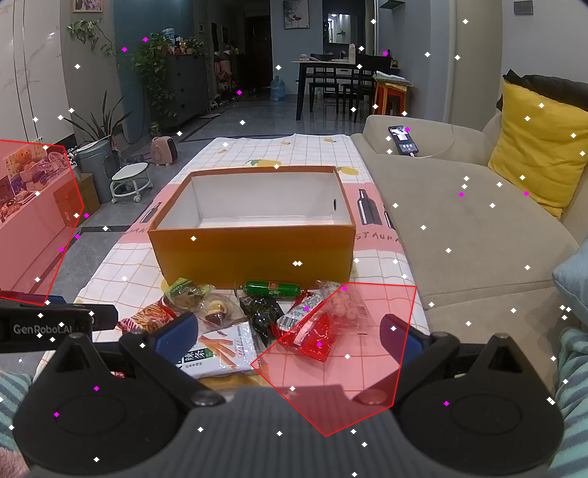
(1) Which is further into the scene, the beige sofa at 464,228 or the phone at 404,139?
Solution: The phone.
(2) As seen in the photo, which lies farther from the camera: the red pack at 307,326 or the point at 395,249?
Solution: The point at 395,249.
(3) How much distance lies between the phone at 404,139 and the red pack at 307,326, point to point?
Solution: 93 centimetres.
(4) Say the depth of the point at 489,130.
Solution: 104 centimetres.
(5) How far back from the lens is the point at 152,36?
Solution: 224 centimetres.
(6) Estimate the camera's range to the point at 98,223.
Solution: 140 centimetres.
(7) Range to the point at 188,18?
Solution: 307 centimetres.
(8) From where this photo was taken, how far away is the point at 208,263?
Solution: 40 centimetres.
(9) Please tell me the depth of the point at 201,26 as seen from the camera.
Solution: 352 centimetres.
